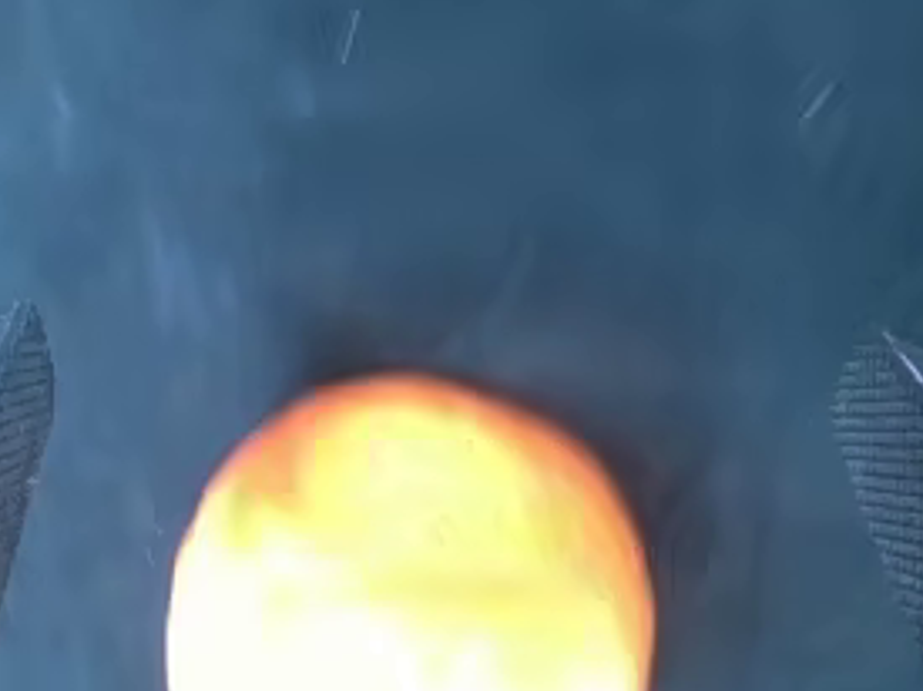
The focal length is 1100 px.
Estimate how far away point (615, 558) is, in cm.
15.5
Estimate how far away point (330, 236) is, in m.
0.168
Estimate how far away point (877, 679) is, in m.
0.204
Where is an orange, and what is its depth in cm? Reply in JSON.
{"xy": [411, 605], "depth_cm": 14.4}
